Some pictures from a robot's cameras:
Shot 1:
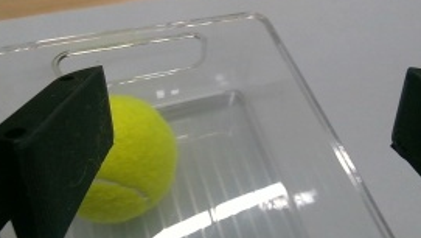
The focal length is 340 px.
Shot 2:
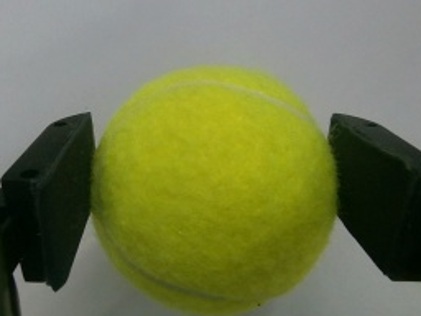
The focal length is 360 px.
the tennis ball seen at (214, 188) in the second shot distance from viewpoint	0.086 m
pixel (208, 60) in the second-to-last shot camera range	0.276 m
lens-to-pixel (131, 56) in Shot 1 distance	0.271 m
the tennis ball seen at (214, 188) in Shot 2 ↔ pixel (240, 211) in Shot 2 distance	0.008 m
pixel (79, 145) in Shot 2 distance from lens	0.095 m
